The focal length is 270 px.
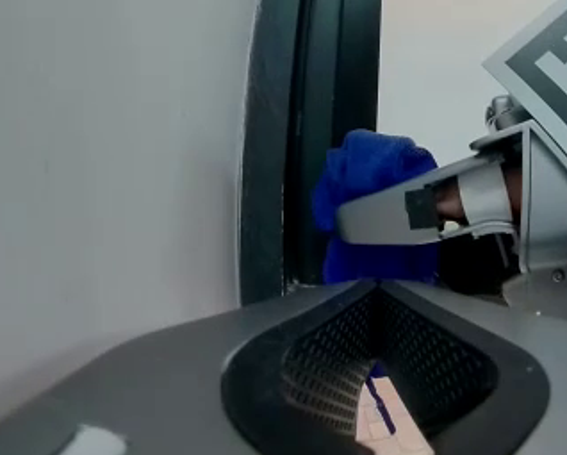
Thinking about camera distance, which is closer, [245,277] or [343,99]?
[343,99]

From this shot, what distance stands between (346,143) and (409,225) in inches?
2.55

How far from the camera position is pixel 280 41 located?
0.171 m

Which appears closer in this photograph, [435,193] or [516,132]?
[516,132]

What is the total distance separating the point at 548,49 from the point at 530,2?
391 mm

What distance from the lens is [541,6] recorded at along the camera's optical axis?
189mm

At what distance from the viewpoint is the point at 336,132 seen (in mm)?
193

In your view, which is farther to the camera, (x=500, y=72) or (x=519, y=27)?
(x=519, y=27)

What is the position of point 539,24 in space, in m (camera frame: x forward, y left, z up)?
(0.051, -0.094, 0.075)

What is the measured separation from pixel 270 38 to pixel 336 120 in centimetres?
8.0

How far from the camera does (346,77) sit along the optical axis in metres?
0.180

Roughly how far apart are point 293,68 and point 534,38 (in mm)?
160

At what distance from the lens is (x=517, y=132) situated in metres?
0.067

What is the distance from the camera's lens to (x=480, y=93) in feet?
0.799

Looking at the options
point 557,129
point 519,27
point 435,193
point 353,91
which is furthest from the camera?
point 519,27

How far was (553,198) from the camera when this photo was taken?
63mm

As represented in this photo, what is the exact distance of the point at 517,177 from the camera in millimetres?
82

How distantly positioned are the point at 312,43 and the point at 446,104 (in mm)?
186

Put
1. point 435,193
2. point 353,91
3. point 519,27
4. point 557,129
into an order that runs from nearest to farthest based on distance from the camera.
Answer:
point 557,129, point 435,193, point 353,91, point 519,27

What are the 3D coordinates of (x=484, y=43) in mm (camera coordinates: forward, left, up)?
(224, -247, 230)

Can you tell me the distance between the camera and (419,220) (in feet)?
0.387

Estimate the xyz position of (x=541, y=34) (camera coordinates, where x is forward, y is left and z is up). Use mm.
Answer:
(52, -93, 69)

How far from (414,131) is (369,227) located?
0.613 feet
